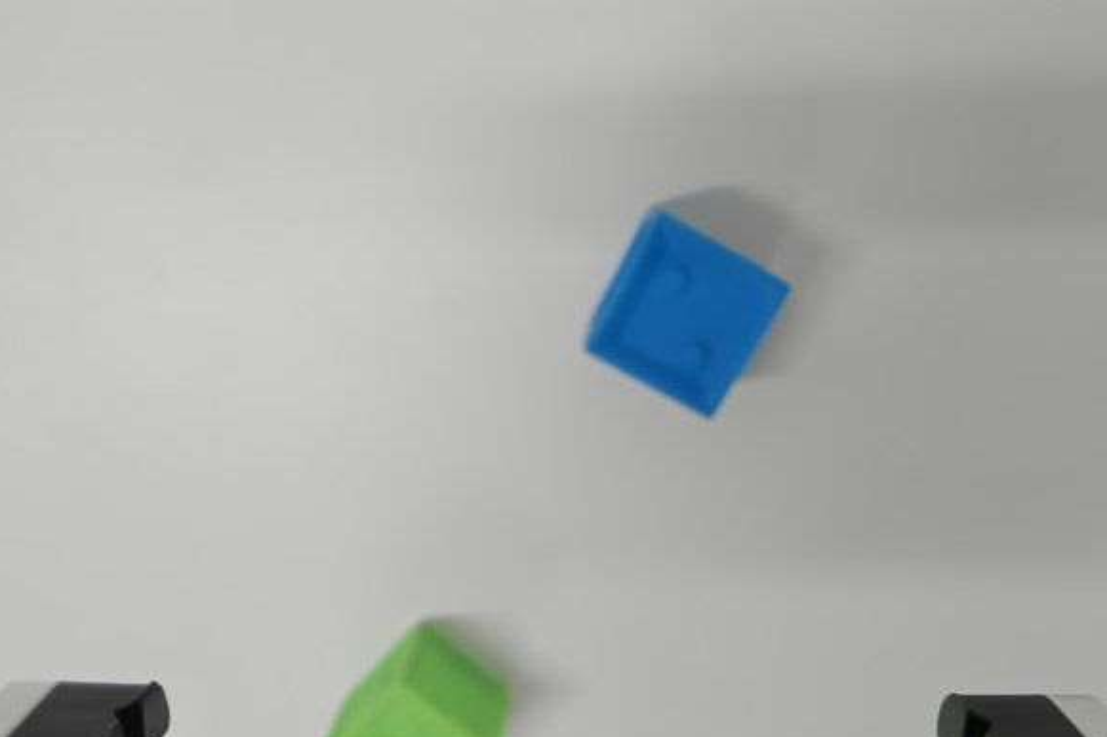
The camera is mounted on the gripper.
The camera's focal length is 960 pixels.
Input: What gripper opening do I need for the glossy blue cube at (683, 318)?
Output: 55 millimeters
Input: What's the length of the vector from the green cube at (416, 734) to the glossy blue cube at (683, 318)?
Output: 194 millimeters
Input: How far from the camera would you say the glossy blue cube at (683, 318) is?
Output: 341 millimeters
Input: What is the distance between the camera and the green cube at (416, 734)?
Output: 386 millimeters
